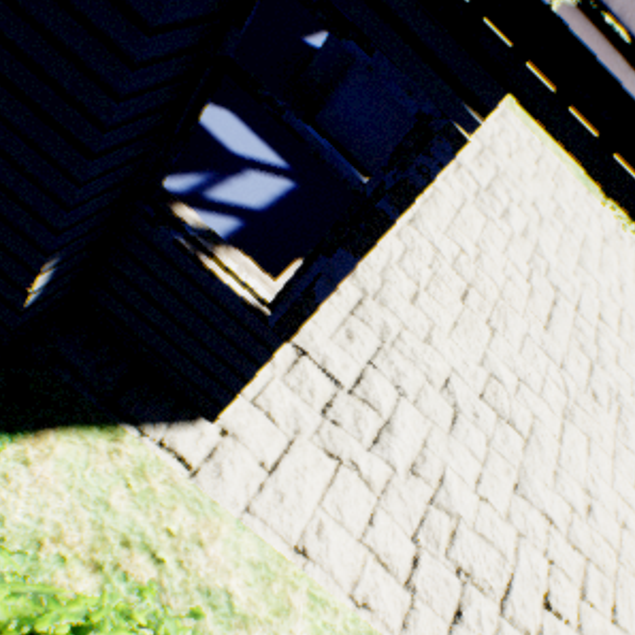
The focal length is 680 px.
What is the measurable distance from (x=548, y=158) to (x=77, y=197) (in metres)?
10.1

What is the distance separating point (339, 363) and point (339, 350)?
0.46 feet

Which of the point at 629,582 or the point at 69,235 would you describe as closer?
the point at 69,235

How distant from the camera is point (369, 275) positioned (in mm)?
6615

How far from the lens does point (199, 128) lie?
6.51m

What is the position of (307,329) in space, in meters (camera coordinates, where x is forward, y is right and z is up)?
(5.67, -0.05, -0.12)

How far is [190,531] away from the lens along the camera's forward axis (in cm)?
404

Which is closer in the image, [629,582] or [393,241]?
[629,582]

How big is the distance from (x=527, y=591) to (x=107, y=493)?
3.34 m

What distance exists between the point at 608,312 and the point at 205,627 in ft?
25.1

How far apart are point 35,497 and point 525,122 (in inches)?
427

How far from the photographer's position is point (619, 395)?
8.08 m

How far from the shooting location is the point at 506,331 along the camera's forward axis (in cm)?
744

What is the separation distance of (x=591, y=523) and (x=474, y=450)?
1522mm

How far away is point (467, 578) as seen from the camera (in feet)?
16.1

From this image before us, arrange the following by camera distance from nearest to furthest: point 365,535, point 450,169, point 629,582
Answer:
point 365,535
point 629,582
point 450,169

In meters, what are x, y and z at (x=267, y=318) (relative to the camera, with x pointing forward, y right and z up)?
(3.95, -0.26, -0.02)

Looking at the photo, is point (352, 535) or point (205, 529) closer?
point (205, 529)

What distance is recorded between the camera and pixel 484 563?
16.8ft

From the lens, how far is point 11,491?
3695mm

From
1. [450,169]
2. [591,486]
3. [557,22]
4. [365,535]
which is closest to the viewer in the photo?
[557,22]

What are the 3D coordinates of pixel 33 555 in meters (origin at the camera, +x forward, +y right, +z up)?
(3.55, -1.40, -1.21)

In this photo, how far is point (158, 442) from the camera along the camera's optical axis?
170 inches
